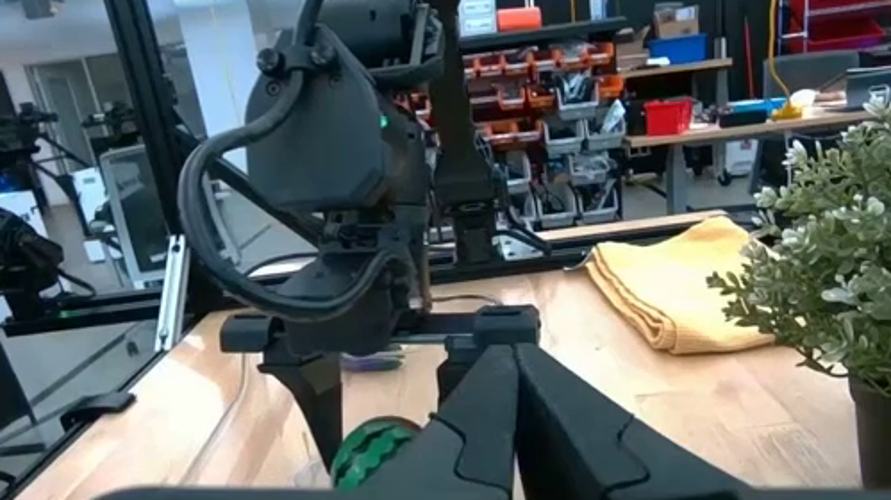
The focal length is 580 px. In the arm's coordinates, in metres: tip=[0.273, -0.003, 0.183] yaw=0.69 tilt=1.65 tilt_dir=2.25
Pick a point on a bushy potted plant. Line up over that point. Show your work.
Bushy potted plant: at (882, 286)
Spot straight below the gripper: below the picture
Offset right in the picture: about 0.154 m
Offset up in the picture: about 0.116 m
Picture right, in the arm's axes = (cos(yaw), sin(yaw)) = (cos(0.69), sin(0.69)) = (0.771, 0.637)
Picture up, in the arm's axes = (-sin(yaw), cos(yaw)) = (-0.637, 0.771)
Move = offset right * picture right + offset up * picture up = 0.154 * (0.771, 0.637) + 0.116 * (-0.637, 0.771) = (0.045, 0.188) m
New position = tip + move = (0.273, -0.003) + (0.045, 0.188) = (0.318, 0.185) m
Distance to move = sqrt(0.045^2 + 0.188^2) = 0.193 m
Already lined up (within 0.02 m)? 0.193 >= 0.02, so no
